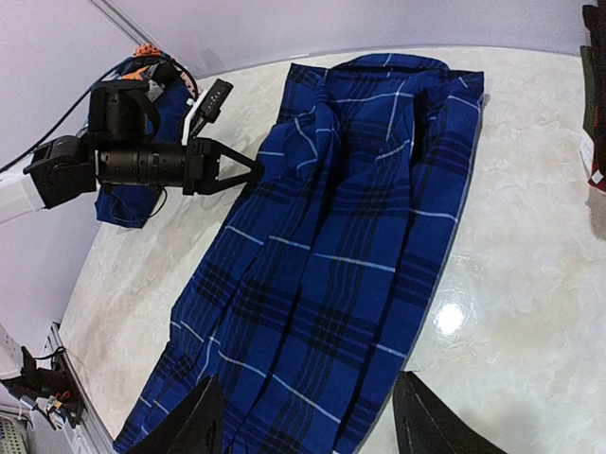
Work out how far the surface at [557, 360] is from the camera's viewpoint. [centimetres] 17.8 centimetres.
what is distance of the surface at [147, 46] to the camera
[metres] 0.501 metres.
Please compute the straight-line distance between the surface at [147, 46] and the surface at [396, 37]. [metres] 0.449 metres.
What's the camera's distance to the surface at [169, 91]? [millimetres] 533 millimetres.
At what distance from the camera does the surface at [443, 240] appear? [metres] 0.257 metres.
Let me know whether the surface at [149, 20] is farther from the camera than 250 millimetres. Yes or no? Yes.
